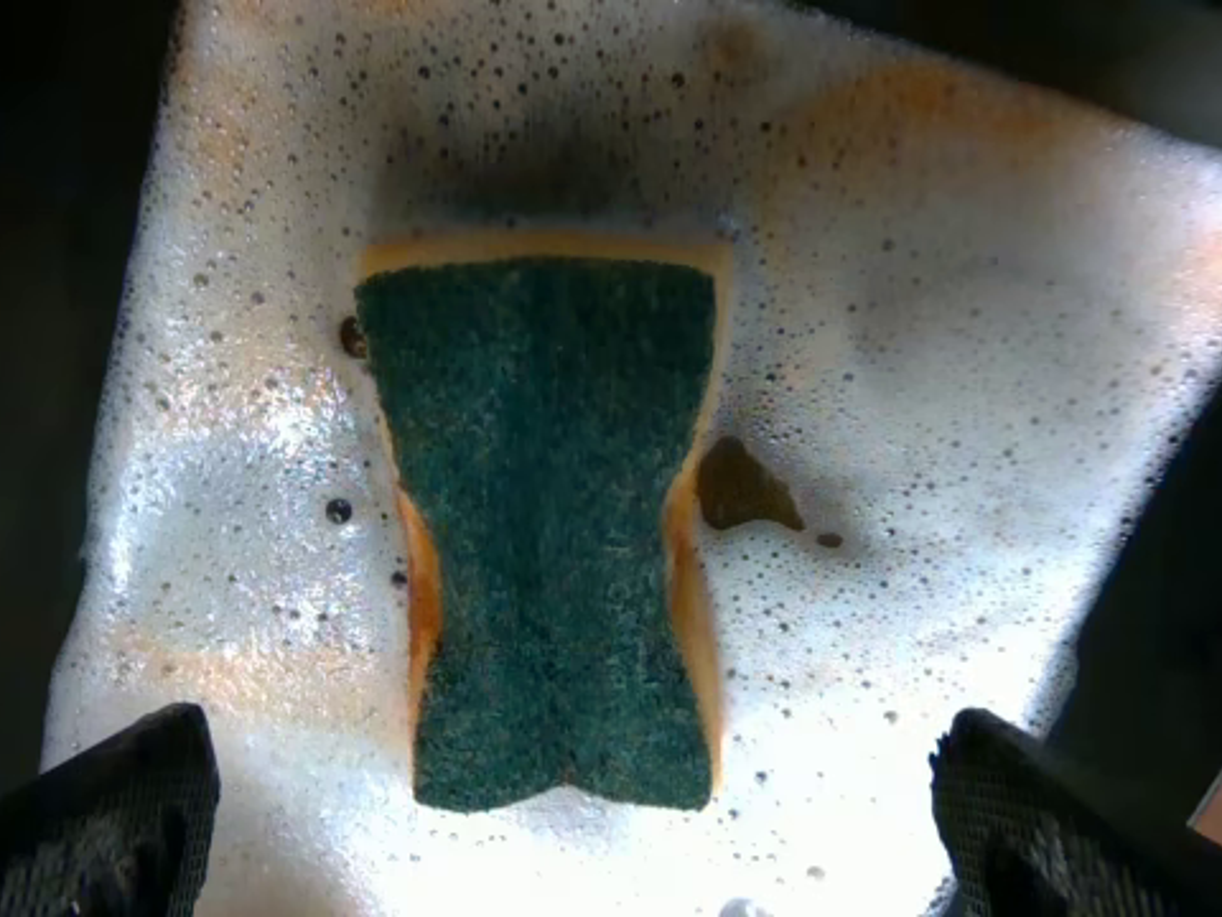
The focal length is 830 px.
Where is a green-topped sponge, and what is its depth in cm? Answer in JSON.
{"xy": [548, 533], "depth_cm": 12.2}
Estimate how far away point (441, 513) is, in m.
0.122
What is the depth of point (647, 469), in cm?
12.0
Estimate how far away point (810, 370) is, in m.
0.141
